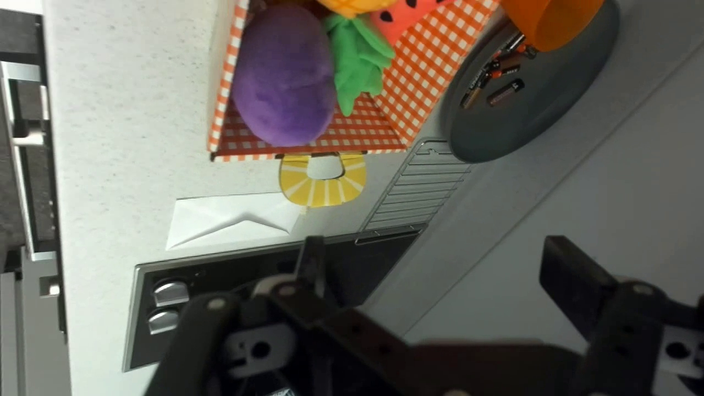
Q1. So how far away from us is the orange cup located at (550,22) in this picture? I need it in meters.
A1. about 0.379 meters

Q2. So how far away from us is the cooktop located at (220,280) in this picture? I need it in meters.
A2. about 0.572 meters

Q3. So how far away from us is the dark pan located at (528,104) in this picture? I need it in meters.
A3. about 0.584 meters

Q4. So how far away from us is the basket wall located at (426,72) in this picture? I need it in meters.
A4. about 0.356 meters

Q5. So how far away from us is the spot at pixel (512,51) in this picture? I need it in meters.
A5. about 0.491 meters

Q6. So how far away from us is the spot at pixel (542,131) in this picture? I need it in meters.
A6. about 0.618 meters

